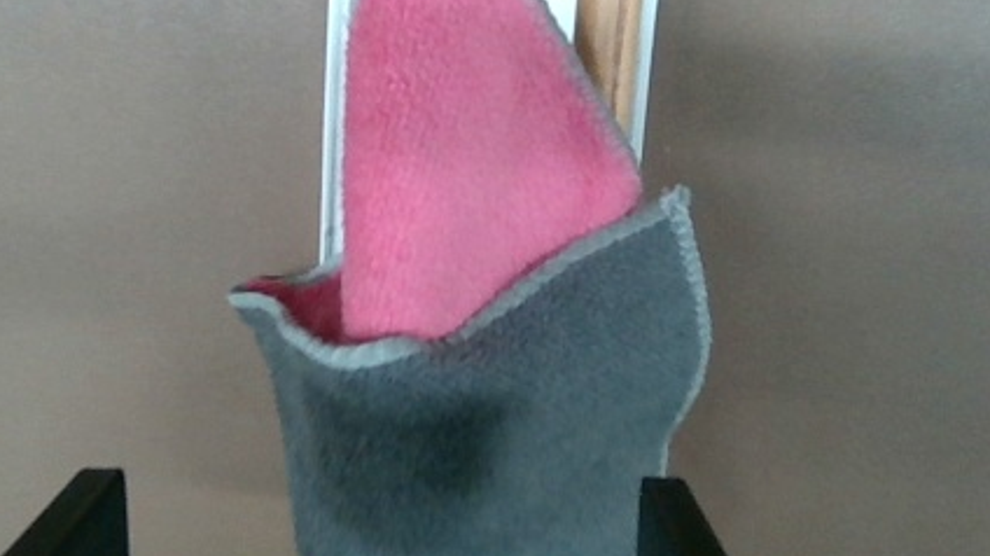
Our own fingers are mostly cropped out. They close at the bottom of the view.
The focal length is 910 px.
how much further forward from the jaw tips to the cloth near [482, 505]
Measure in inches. approx. 1.3 in
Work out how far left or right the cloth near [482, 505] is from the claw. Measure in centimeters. right 1.9 cm
